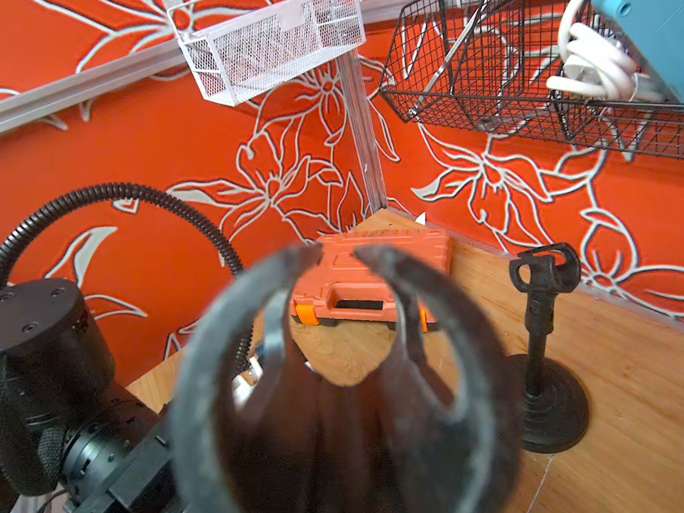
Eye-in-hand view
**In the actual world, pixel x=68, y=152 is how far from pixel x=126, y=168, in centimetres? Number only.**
7.6

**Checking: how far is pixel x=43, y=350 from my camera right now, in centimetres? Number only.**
18.5

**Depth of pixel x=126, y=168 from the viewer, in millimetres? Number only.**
587

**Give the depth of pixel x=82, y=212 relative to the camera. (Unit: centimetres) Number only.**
57.1

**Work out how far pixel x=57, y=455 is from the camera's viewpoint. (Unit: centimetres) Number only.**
20.9

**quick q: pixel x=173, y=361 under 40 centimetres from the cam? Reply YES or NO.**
NO

